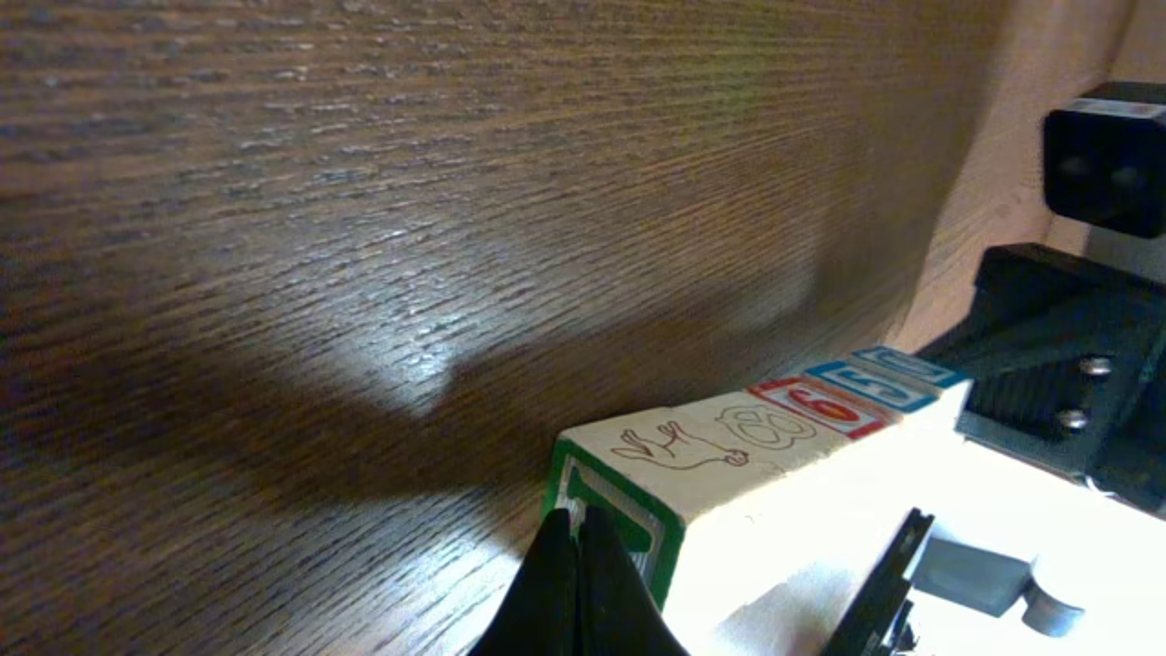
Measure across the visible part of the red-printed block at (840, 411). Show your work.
Actual size ~ 2.8 cm
Edge pixels: (769, 380), (881, 429)
Size in the image = sqrt((881 - 769)**2 + (429 - 380)**2) = 122 px
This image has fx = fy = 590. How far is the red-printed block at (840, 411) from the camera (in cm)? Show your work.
Depth = focal length * actual size / size in the image = 590 * 2.8 / 122 = 13.5 cm
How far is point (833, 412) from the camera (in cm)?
13.7
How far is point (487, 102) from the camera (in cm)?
7.4
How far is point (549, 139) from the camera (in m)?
0.083
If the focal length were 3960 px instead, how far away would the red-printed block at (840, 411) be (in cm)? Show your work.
Depth = focal length * actual size / size in the image = 3960 * 2.8 / 122 = 90.9 cm
